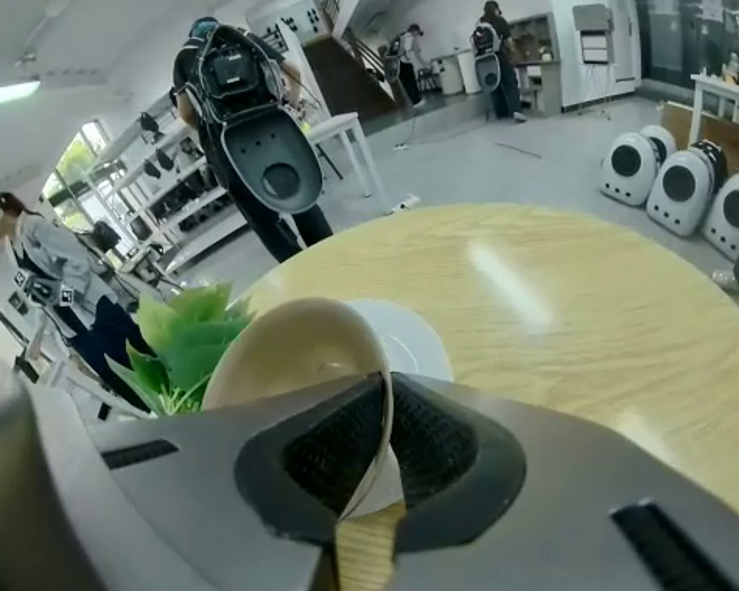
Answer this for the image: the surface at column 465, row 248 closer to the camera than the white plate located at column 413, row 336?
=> No
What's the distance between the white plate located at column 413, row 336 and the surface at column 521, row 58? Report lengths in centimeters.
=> Best guess: 372.5 cm.
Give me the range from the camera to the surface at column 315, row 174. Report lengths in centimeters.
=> Looks like 86.1 cm.
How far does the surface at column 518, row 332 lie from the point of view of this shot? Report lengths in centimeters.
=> Roughly 14.0 cm from the viewpoint.
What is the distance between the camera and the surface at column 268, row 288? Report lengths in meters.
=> The camera is 0.295 m from the surface at column 268, row 288.
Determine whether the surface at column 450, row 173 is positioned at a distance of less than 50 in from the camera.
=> No
